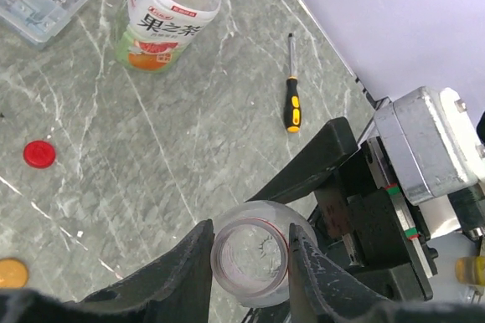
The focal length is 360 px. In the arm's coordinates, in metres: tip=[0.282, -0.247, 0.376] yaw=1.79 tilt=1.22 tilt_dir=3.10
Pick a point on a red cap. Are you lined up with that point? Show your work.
Red cap: pixel (38, 152)
Spot straight below the gripper: (242, 233)
Error right in the picture ≈ -0.078 m
Error up in the picture ≈ 0.121 m
Picture right, in the arm's axes = (cos(yaw), sin(yaw)) = (cos(1.79), sin(1.79)) = (-0.217, 0.976)
Picture up, in the arm's axes = (-sin(yaw), cos(yaw)) = (-0.976, -0.217)
Move = error right × picture right + error up × picture up = -0.078 × (-0.217, 0.976) + 0.121 × (-0.976, -0.217) = (-0.101, -0.102) m
New position = tip + move = (0.282, -0.247) + (-0.101, -0.102) = (0.181, -0.349) m
Length of the move = √((-0.101)² + (-0.102)²) = 0.144 m
Lined up (within 0.02 m)? 0.144 ≥ 0.02, so no
